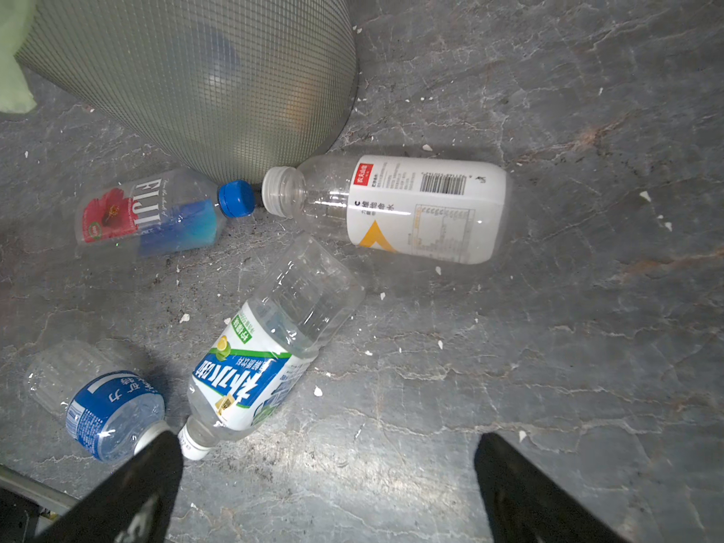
Operator: Estimate the distance that separates the red-flower-label bottle @ (148, 216) and the short blue-label bottle @ (111, 414). Measure in centimeters. No need to be exact. Spell it out.
Robot: sixteen centimetres
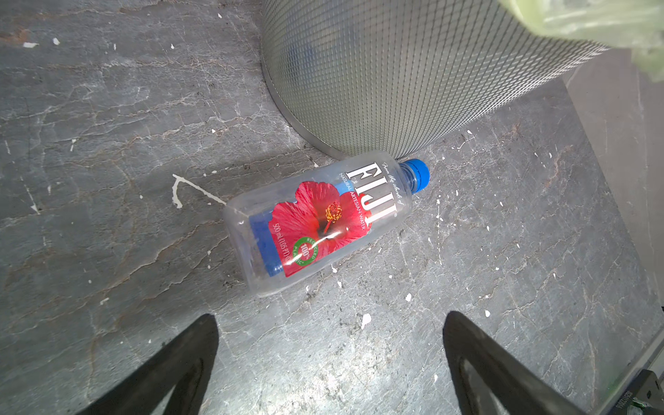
Operator: Estimate the distance that separates the grey-green bin @ (413, 72) and the red flower label @ (319, 222). Measure in centimeters. No need to be exact. Spell it out.
Robot: ten centimetres
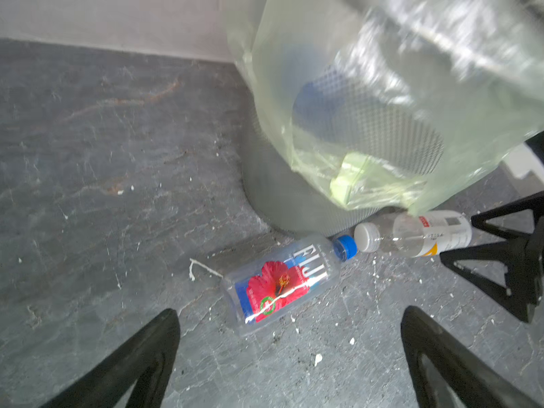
Operator: Estimate the distance that separates the white label @ (428, 234) and the point at (22, 189). Measure in centimeters. No need to be exact. Spell it out.
Robot: fifty-two centimetres
